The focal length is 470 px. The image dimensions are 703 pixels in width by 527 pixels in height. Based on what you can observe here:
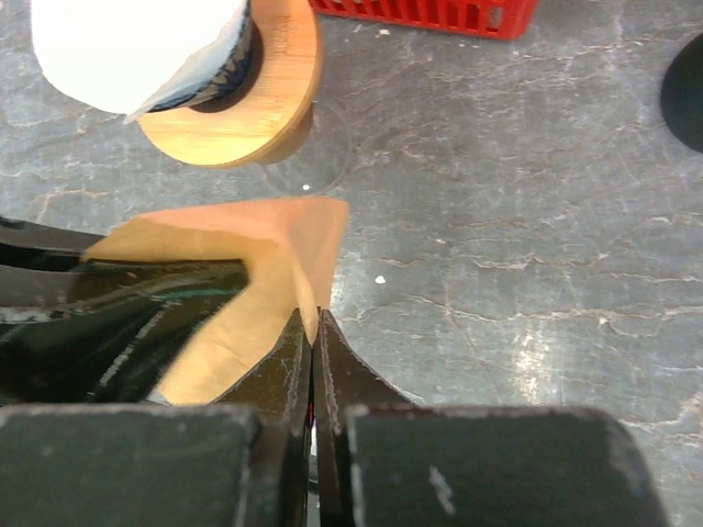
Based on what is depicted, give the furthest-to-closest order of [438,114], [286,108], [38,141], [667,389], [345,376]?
[38,141], [438,114], [667,389], [286,108], [345,376]

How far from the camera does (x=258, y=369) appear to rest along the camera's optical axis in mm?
94

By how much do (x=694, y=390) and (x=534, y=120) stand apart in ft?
0.695

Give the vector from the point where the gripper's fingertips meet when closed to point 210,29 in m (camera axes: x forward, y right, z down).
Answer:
(0.031, -0.043, -0.109)

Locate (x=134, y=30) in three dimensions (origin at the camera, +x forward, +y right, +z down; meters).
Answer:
(0.186, -0.089, -0.095)

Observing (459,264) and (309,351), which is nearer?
(309,351)

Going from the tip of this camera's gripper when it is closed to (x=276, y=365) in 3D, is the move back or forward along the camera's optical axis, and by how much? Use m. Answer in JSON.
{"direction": "back", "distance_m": 0.052}

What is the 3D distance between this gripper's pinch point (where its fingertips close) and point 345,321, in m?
0.236

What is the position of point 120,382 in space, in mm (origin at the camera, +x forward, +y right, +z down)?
(151, -77, 39)

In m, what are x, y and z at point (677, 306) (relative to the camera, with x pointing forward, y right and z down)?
(0.327, 0.216, 0.029)

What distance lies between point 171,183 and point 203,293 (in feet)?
1.027

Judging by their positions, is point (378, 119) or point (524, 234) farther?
point (378, 119)

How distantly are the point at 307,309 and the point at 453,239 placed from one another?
251 millimetres

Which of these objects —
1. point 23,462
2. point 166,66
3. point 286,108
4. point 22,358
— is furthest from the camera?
point 286,108

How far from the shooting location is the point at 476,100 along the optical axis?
369 millimetres

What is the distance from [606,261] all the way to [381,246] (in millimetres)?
159

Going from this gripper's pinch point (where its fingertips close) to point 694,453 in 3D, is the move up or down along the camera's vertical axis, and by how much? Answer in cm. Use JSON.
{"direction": "down", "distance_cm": 10.6}

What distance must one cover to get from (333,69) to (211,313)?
0.301m

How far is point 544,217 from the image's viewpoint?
1.153ft

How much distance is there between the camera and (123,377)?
15.1 cm

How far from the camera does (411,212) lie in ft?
1.233

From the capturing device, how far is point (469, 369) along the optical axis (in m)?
0.358

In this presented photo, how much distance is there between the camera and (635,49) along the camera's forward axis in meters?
0.344

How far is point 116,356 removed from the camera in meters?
0.146

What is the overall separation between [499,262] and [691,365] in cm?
13.6

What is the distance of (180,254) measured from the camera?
0.155 meters
